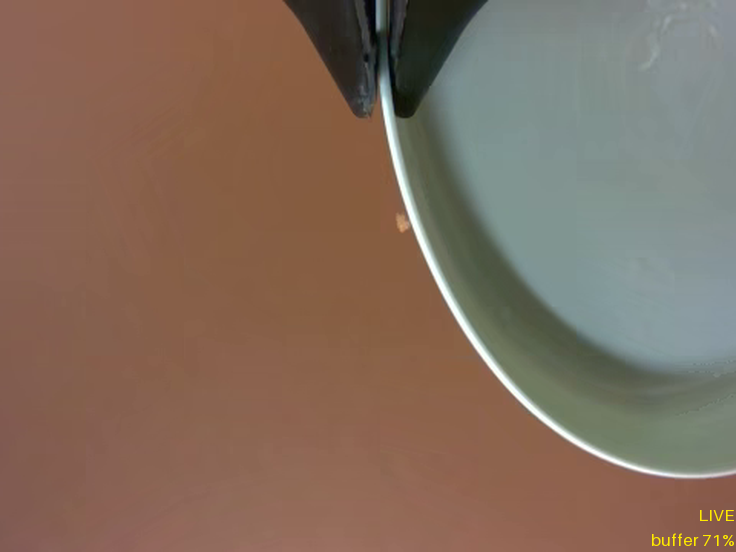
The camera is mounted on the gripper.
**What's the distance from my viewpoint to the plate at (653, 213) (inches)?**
5.3 in

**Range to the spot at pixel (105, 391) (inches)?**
15.1 in

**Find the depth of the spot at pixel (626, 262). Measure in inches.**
5.2 in

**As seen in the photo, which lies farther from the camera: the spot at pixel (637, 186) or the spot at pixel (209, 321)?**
the spot at pixel (209, 321)

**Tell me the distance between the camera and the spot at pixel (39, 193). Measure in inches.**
15.1 in

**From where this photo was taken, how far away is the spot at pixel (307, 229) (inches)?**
15.9 in

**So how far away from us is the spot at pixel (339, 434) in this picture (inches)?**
15.7 in

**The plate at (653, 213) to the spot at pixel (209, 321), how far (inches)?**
13.2 in

